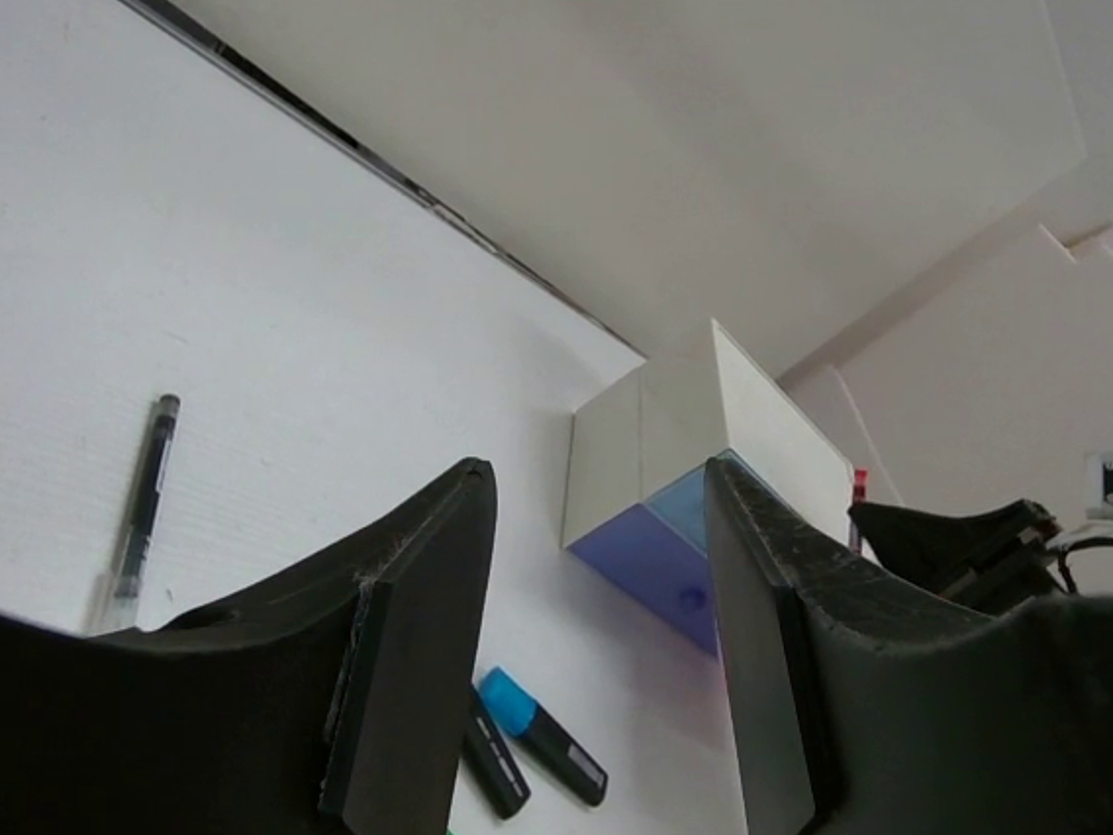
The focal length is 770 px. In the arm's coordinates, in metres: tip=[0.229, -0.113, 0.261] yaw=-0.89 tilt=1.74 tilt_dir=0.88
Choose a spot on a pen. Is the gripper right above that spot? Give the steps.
Pen: at (144, 506)
Going straight down, the gripper lands: below the picture
Offset right in the picture ≈ -0.037 m
Offset up in the picture ≈ 0.133 m
Picture right, in the arm's axes = (cos(yaw), sin(yaw)) = (cos(-0.89), sin(-0.89)) = (0.629, -0.777)
Picture up, in the arm's axes = (-sin(yaw), cos(yaw)) = (0.777, 0.629)
Move = offset right · picture right + offset up · picture up = -0.037 · (0.629, -0.777) + 0.133 · (0.777, 0.629) = (0.080, 0.112) m
New position = tip + move = (0.229, -0.113) + (0.080, 0.112) = (0.309, -0.001) m
Distance to move = √(0.080² + 0.112²) = 0.138 m
Lined up (within 0.02 m)? 0.138 ≥ 0.02, so no
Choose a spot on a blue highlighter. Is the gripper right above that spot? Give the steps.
Blue highlighter: at (539, 732)
Going straight down, the gripper lands: below the picture
Offset right in the picture ≈ 0.209 m
Offset up in the picture ≈ 0.131 m
Picture right, in the arm's axes = (cos(yaw), sin(yaw)) = (cos(-0.89), sin(-0.89)) = (0.629, -0.777)
Picture up, in the arm's axes = (-sin(yaw), cos(yaw)) = (0.777, 0.629)
Move = offset right · picture right + offset up · picture up = 0.209 · (0.629, -0.777) + 0.131 · (0.777, 0.629) = (0.233, -0.080) m
New position = tip + move = (0.229, -0.113) + (0.233, -0.080) = (0.462, -0.193) m
Distance to move = √(0.233² + (-0.080)²) = 0.246 m
Lined up (within 0.02 m)? 0.246 ≥ 0.02, so no
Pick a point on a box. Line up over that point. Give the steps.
Box: at (653, 440)
Going straight down, the gripper lands: below the picture
Offset right in the picture ≈ 0.223 m
Offset up in the picture ≈ 0.344 m
Picture right, in the arm's axes = (cos(yaw), sin(yaw)) = (cos(-0.89), sin(-0.89)) = (0.629, -0.777)
Picture up, in the arm's axes = (-sin(yaw), cos(yaw)) = (0.777, 0.629)
Move = offset right · picture right + offset up · picture up = 0.223 · (0.629, -0.777) + 0.344 · (0.777, 0.629) = (0.408, 0.043) m
New position = tip + move = (0.229, -0.113) + (0.408, 0.043) = (0.637, -0.070) m
Distance to move = √(0.408² + 0.043²) = 0.410 m
Lined up before moving (within 0.02 m)? 0.410 ≥ 0.02, so no
